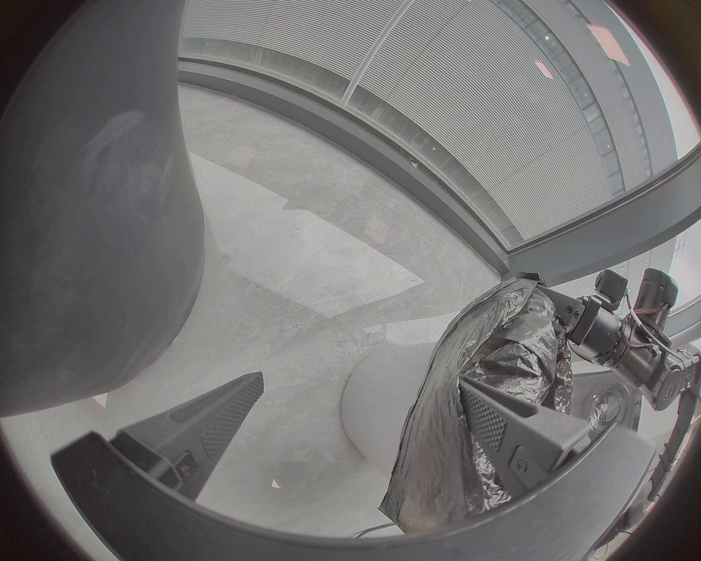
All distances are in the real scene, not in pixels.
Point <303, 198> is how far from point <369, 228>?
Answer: approx. 14.0 cm
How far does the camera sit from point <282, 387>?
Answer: approx. 22.4 cm
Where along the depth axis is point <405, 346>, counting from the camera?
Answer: approx. 32.9 cm
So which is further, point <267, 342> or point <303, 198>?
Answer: point <303, 198>
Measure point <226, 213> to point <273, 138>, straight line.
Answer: approx. 22.6 cm
